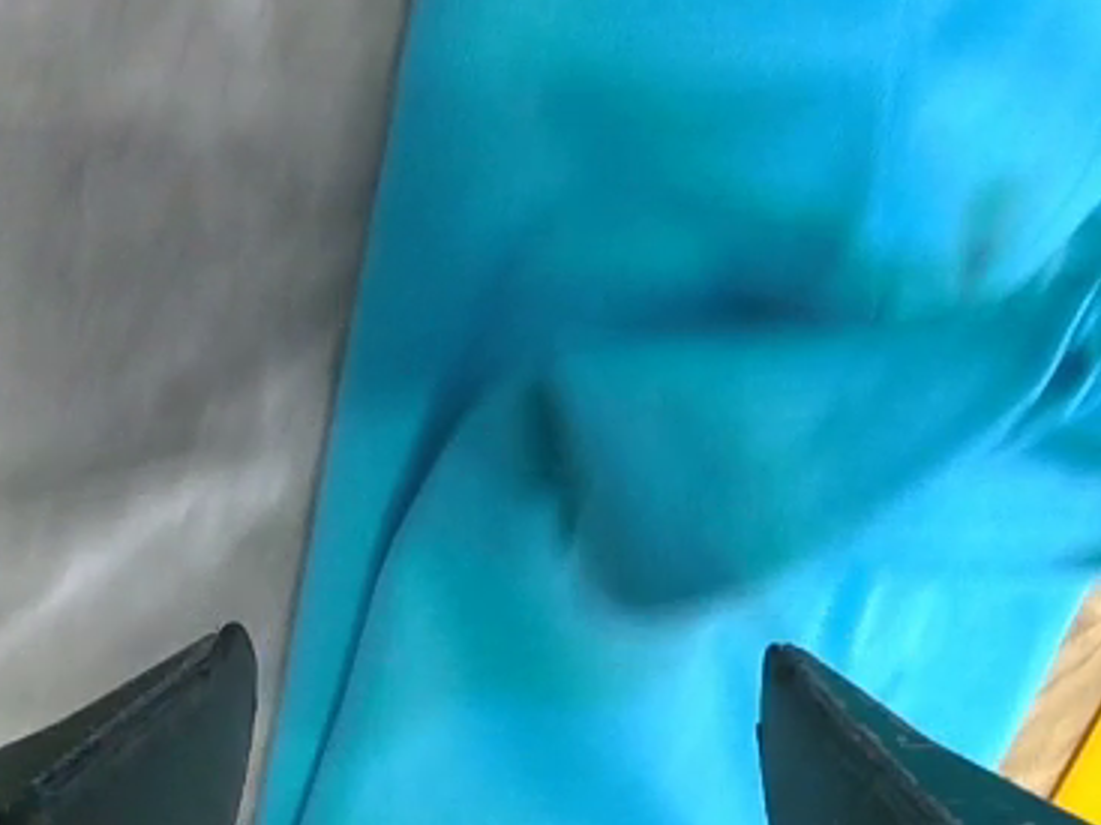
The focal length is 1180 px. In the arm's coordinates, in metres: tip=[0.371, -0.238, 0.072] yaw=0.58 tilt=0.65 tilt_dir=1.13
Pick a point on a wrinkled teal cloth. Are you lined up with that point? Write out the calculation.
Wrinkled teal cloth: pixel (838, 136)
Where the gripper would land if lowered vertically: (325, 478)
Offset right in the image ≈ 0.086 m
Offset up in the image ≈ 0.048 m
Image right, in the arm's axes = (cos(yaw), sin(yaw)) = (cos(0.58), sin(0.58)) = (0.836, 0.548)
Image up, in the arm's axes = (-sin(yaw), cos(yaw)) = (-0.548, 0.836)
Move = offset right × image right + offset up × image up = 0.086 × (0.836, 0.548) + 0.048 × (-0.548, 0.836) = (0.046, 0.087) m
Goal = tip + move = (0.371, -0.238) + (0.046, 0.087) = (0.417, -0.151) m
Length of the move = √(0.046² + 0.087²) = 0.098 m
Lined up (within 0.02 m)? 0.098 ≥ 0.02, so no
